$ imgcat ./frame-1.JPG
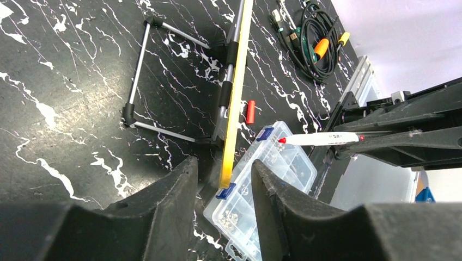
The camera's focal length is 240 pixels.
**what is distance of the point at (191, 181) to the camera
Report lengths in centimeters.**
The range from the camera to the point at (191, 181) is 12.1 cm.

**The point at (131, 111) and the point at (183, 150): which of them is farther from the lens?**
Comparing the point at (183, 150) and the point at (131, 111), the more distant object is the point at (183, 150).

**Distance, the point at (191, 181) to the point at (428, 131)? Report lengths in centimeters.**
In the real scene, the point at (191, 181) and the point at (428, 131) are separated by 17.8 cm, point to point.

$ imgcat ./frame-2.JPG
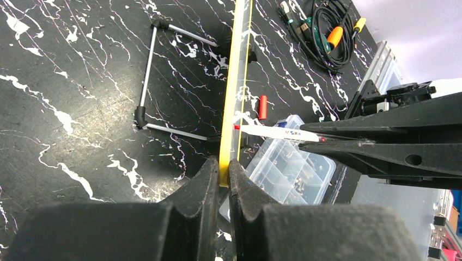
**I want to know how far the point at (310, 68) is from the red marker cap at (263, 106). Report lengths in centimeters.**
From the point at (310, 68) to the red marker cap at (263, 106) it is 17.6 cm.

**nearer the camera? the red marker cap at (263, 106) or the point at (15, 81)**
Of the red marker cap at (263, 106) and the point at (15, 81), the shallower in depth is the point at (15, 81).

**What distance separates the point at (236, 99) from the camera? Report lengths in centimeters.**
The distance between the lens and the point at (236, 99) is 14.5 cm.

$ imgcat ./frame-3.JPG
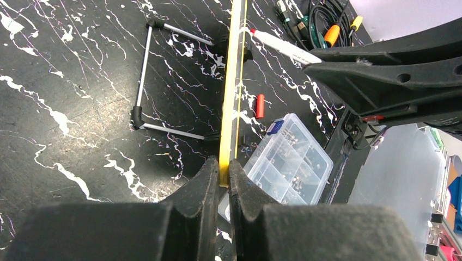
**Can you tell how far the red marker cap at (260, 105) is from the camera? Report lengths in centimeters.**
From the lens, the red marker cap at (260, 105) is about 40.1 cm away.

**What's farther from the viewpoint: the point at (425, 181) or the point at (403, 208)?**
Looking at the point at (425, 181) and the point at (403, 208), the one further back is the point at (425, 181).

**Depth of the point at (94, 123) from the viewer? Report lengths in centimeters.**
The point at (94, 123) has a depth from the camera of 26.8 cm.

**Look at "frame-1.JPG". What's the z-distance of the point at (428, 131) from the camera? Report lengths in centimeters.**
The estimated depth of the point at (428, 131) from the camera is 17.3 cm.

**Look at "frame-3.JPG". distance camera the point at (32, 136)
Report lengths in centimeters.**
The distance between the lens and the point at (32, 136) is 23.6 cm.

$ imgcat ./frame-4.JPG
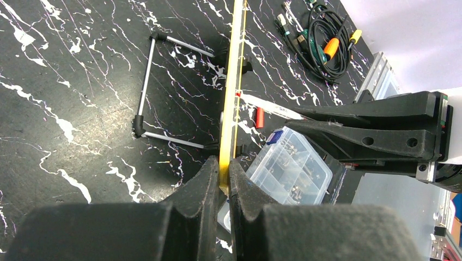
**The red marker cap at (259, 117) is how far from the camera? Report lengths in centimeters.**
The camera sees the red marker cap at (259, 117) at a depth of 40.8 cm.

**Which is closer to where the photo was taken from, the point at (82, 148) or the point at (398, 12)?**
Between the point at (398, 12) and the point at (82, 148), the nearer to the camera turns out to be the point at (82, 148).

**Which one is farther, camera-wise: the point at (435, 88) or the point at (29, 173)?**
Comparing how far the point at (435, 88) and the point at (29, 173) are from the camera, the farther is the point at (435, 88).

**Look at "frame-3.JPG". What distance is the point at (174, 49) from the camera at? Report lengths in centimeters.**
The camera is separated from the point at (174, 49) by 33.6 cm.

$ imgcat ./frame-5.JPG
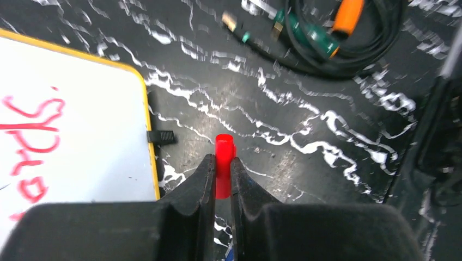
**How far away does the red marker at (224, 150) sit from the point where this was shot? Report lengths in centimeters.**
From where the picture was taken, the red marker at (224, 150) is about 13.9 cm away.

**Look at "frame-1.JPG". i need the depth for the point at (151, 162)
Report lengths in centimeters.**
The distance from the camera to the point at (151, 162) is 29.9 cm.

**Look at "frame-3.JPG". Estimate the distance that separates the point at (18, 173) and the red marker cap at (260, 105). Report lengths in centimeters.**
The distance of the point at (18, 173) from the red marker cap at (260, 105) is about 32.5 cm.

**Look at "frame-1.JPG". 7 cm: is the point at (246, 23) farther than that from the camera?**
Yes

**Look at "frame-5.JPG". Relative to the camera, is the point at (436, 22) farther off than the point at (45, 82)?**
Yes

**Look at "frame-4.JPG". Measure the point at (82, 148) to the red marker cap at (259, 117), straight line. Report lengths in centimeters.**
Measured in 3D, the distance from the point at (82, 148) to the red marker cap at (259, 117) is 26.6 cm.

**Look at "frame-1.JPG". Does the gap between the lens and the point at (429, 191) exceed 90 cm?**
Yes

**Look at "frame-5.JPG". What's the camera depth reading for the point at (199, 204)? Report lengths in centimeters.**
The camera sees the point at (199, 204) at a depth of 7.6 cm.

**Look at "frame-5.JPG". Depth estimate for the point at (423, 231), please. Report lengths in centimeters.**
The distance between the lens and the point at (423, 231) is 27.8 cm.

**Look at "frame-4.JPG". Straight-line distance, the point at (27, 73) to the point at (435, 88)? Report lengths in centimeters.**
The estimated distance from the point at (435, 88) to the point at (27, 73) is 96.3 cm.

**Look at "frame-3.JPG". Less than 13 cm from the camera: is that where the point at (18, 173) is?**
No

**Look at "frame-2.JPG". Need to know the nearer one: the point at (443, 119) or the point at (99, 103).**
Between the point at (443, 119) and the point at (99, 103), the one more in the foreground is the point at (443, 119).

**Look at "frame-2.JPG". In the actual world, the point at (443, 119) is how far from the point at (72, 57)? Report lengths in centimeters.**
distance from the point at (443, 119) to the point at (72, 57) is roughly 35.1 cm

